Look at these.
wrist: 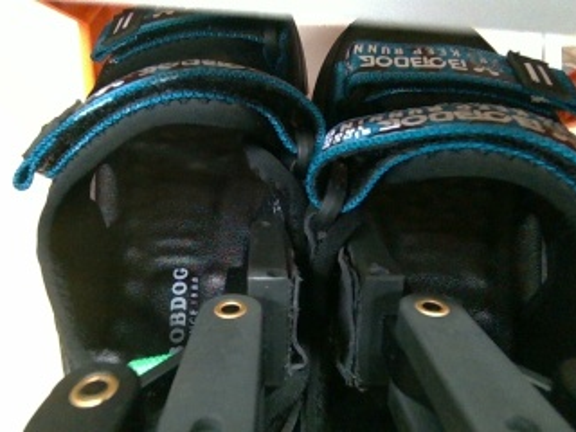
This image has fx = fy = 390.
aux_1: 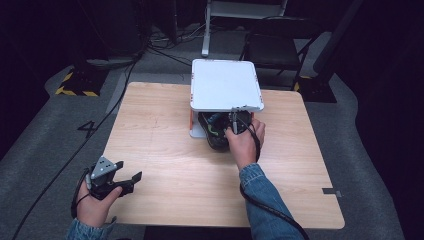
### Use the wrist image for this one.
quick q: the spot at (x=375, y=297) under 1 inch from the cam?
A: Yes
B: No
B: No

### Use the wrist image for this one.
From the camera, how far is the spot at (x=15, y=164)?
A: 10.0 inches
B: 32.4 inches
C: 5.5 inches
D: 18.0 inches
A: 10.0 inches

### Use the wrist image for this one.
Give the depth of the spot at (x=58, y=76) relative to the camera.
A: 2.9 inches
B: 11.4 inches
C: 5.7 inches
B: 11.4 inches

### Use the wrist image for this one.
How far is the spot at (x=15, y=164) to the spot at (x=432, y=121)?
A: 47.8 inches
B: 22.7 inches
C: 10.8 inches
C: 10.8 inches

